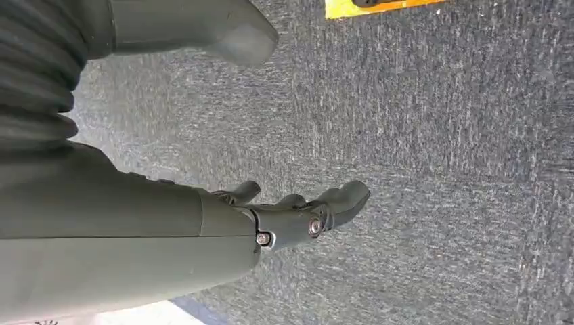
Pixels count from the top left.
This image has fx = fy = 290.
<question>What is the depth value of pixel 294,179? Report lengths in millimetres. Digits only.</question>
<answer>706</answer>
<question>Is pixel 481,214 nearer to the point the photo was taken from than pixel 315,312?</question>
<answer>yes</answer>
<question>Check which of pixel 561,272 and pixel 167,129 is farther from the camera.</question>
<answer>pixel 167,129</answer>
